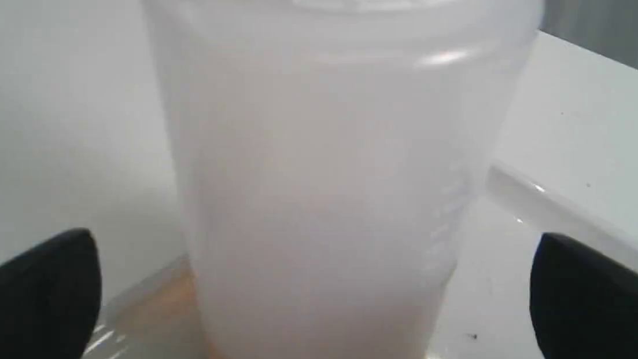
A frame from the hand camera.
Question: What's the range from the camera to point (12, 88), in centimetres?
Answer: 27.6

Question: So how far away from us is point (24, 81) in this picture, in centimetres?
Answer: 28.2

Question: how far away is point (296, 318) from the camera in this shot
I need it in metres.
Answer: 0.194

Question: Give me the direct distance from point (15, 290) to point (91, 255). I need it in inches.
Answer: 1.1

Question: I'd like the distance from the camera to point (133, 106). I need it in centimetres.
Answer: 27.7

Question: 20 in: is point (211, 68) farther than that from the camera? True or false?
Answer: false

